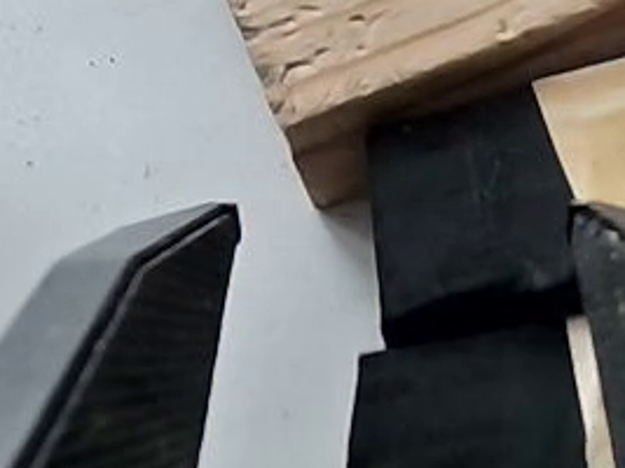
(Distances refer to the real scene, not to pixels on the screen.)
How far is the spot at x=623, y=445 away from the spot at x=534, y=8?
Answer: About 66mm.
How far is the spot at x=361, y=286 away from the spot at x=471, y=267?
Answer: About 24mm.
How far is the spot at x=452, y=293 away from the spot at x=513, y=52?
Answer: About 40mm.
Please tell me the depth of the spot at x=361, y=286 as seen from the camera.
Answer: About 115mm.
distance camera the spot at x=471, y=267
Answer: About 96mm.
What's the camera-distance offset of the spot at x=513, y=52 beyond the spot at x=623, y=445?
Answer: About 27mm.
